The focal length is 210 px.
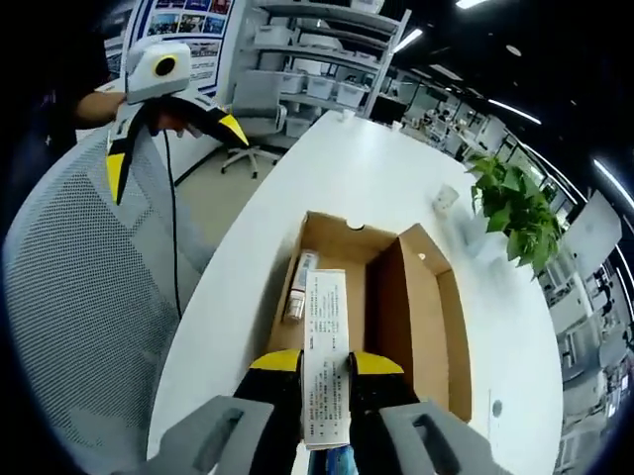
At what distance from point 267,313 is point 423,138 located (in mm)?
5667

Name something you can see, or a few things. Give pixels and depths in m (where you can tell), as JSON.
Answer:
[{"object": "carton", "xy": [325, 347], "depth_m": 0.114}, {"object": "grey mesh chair", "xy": [79, 327]}, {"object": "box", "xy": [396, 296], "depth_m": 0.275}]

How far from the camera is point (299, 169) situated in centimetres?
55.4

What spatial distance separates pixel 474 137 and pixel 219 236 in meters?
6.491

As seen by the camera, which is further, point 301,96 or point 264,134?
point 301,96

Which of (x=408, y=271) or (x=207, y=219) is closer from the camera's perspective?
(x=408, y=271)

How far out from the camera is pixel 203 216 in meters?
1.344

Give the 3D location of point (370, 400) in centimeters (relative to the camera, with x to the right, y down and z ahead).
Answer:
(1.6, 5.4, 6.3)

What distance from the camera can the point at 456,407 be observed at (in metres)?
0.216

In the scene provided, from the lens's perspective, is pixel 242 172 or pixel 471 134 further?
pixel 471 134

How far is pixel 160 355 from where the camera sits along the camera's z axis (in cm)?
21.3

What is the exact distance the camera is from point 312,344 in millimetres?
114

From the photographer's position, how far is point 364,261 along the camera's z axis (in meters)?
0.382

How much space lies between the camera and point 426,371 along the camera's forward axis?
0.691 ft

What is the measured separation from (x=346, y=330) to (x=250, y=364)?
0.185 meters

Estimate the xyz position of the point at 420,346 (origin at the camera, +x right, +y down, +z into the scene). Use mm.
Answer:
(113, 114, 220)

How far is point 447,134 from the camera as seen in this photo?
14.057 ft

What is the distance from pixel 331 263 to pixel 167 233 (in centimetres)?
27.4
